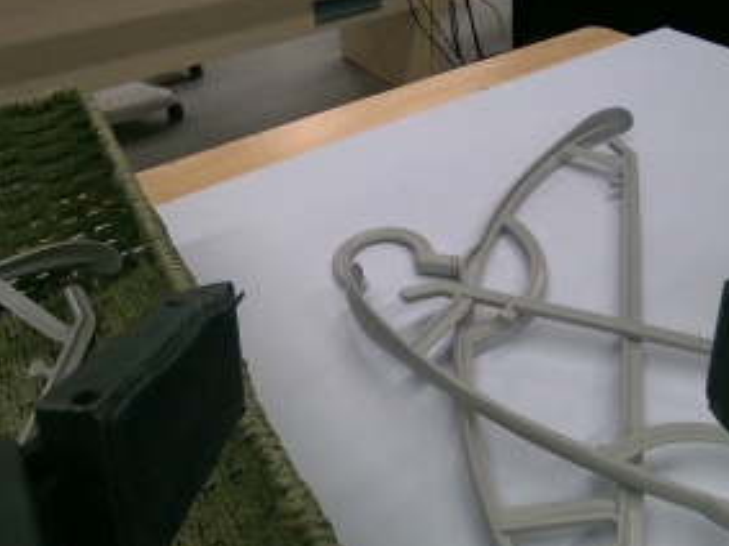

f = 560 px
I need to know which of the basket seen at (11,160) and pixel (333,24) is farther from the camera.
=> pixel (333,24)
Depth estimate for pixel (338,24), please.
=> 161.9 centimeters
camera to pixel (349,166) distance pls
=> 45.4 centimeters
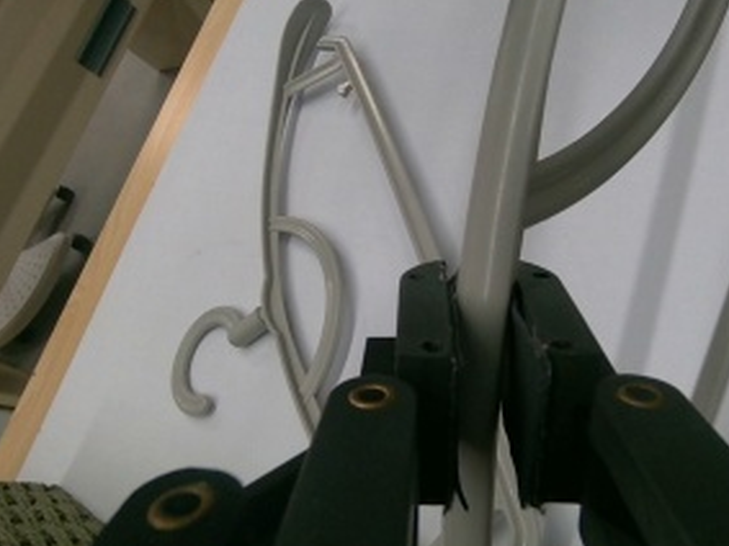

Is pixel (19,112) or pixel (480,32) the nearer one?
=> pixel (480,32)
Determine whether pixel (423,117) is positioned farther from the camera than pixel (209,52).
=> no
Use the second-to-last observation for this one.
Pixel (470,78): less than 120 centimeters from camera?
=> yes
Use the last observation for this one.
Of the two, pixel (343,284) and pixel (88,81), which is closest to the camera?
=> pixel (343,284)
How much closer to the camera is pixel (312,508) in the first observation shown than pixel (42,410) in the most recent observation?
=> 34.8 centimeters
